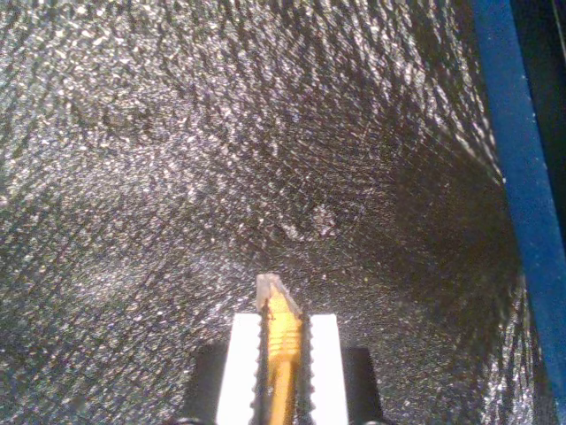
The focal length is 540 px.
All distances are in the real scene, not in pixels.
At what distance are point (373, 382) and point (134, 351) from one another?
15.0 centimetres

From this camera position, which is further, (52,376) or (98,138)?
(98,138)

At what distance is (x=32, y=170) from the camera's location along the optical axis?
29.0 cm

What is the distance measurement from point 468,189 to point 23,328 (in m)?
0.290

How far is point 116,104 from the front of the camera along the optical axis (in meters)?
0.309

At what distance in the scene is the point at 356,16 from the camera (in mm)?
365

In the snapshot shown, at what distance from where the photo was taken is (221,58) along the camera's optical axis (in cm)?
33.3

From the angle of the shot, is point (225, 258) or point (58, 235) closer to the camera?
point (58, 235)

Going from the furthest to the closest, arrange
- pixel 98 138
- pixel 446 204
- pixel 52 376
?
1. pixel 446 204
2. pixel 98 138
3. pixel 52 376

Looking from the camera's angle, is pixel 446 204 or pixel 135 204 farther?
pixel 446 204

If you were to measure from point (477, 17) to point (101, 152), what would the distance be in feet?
1.066

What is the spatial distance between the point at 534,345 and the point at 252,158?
22.7cm

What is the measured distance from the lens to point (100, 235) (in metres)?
0.297

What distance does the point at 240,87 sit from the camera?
0.335 meters

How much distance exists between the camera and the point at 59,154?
0.969ft

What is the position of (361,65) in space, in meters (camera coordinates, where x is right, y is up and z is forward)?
(0.048, 0.097, 0.364)

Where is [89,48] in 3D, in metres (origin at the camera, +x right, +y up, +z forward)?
(-0.113, 0.092, 0.308)

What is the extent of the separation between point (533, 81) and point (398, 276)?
0.224 metres

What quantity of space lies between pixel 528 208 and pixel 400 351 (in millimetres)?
182

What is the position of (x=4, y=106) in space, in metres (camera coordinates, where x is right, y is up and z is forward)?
(-0.151, 0.055, 0.289)

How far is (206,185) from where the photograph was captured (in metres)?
0.320

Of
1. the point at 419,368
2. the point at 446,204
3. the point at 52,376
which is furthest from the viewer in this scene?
the point at 446,204

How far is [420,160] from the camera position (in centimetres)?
37.0
